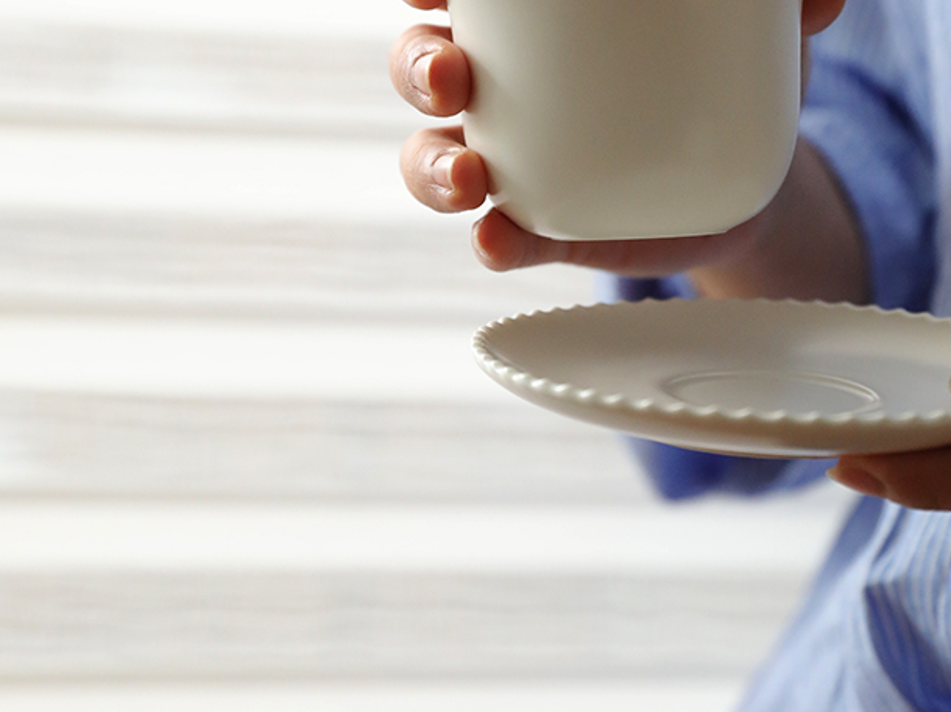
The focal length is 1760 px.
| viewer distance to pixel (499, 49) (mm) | 421 |
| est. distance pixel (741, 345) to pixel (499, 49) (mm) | 109 |
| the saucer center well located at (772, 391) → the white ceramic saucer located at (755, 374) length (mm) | 15 |
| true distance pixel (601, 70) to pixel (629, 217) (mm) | 39 |
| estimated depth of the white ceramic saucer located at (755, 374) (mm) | 450 |
